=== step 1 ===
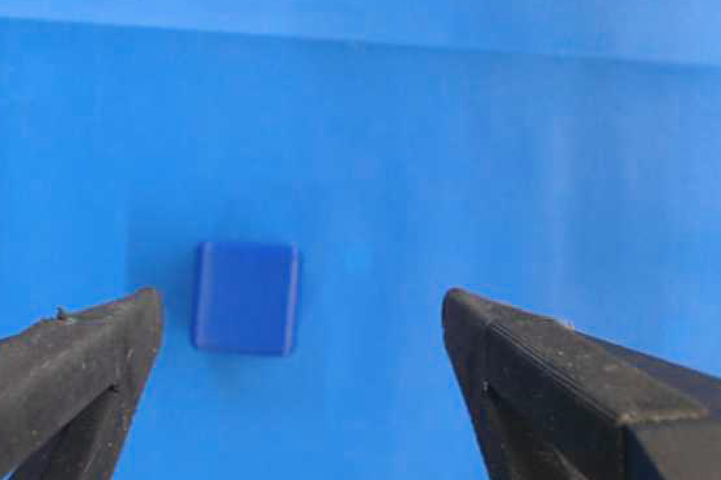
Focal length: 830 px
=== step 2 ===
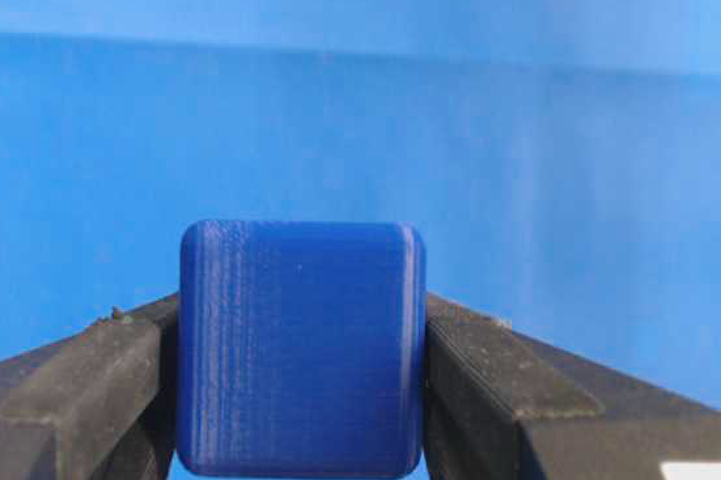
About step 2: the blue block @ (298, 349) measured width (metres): 0.038
